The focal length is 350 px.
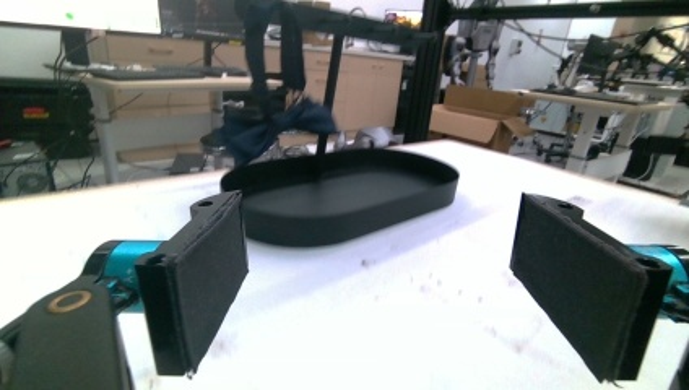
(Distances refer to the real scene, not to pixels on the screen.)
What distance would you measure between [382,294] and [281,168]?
227mm

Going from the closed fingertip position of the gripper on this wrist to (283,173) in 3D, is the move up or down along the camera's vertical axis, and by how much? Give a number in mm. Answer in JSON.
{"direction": "up", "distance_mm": 34}

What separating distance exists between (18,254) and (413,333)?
28.3 centimetres

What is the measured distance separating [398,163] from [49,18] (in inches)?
59.31

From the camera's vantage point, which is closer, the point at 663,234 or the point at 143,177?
the point at 663,234

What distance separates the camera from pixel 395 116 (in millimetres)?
3875

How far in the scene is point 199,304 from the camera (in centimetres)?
7.2

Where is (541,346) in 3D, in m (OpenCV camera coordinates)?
(0.120, 0.093, 0.214)

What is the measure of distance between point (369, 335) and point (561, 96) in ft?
6.69

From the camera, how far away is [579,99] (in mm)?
1735

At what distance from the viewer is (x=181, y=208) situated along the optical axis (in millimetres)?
343

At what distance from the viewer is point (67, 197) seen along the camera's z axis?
0.35 metres

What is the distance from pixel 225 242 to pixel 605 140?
3375mm

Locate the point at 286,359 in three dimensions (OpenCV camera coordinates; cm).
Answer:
(-3.1, 8.8, 18.9)

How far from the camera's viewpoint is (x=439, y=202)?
0.39m

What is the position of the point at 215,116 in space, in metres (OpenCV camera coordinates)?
(-0.720, -0.440, 1.959)

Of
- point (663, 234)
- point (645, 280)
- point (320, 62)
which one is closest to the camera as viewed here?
point (645, 280)

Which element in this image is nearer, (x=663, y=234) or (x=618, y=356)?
(x=618, y=356)

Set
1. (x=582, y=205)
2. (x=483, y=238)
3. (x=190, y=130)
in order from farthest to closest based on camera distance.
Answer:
(x=190, y=130) > (x=582, y=205) > (x=483, y=238)

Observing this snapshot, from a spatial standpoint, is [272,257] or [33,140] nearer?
[272,257]

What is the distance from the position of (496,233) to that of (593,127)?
74.88 inches

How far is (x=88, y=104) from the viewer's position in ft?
7.61

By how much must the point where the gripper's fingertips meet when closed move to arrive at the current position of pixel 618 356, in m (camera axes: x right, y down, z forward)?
(0.042, 0.023, -0.048)

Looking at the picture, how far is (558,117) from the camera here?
4.19m

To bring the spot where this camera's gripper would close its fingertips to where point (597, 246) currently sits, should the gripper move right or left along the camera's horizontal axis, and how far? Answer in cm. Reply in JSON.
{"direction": "right", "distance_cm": 4.2}

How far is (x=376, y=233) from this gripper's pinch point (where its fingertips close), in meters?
0.22

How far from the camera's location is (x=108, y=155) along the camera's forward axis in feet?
5.36
